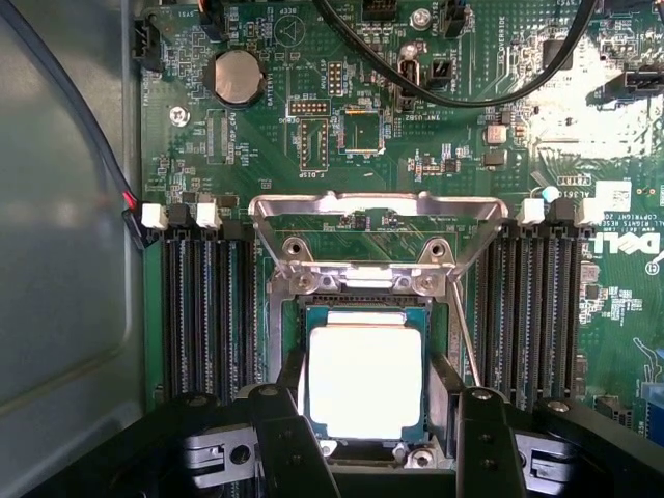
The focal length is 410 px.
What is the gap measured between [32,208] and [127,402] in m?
0.088

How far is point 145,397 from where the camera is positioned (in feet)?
0.565

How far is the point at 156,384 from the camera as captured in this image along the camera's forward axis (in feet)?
0.559

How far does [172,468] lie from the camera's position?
8.8 centimetres

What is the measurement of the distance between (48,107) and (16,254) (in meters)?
0.045

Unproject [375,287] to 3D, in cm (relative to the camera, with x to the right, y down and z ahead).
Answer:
(1.7, 1.3, 15.7)

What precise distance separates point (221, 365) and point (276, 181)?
0.079 metres

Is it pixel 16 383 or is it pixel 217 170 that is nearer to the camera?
pixel 16 383

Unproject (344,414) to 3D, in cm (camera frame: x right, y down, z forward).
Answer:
(0.5, 5.9, 15.0)

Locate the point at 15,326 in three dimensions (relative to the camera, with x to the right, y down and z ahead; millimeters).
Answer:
(-85, 19, 108)

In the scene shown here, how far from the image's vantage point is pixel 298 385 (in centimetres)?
12.5

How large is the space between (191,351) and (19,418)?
0.208 ft

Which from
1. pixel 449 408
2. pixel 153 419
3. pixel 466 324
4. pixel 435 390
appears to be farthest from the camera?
pixel 466 324

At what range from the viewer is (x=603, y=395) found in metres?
0.161

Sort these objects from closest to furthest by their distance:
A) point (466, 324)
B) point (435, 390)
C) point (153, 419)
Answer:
point (153, 419) < point (435, 390) < point (466, 324)

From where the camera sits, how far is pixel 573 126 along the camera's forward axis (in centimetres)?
15.6

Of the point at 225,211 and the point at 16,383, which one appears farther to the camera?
the point at 225,211

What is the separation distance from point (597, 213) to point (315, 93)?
112 mm

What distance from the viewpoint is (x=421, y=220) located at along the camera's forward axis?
16.1 cm

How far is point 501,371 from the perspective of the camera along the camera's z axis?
0.522ft

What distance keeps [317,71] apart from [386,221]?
65 mm

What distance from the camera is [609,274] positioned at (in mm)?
158
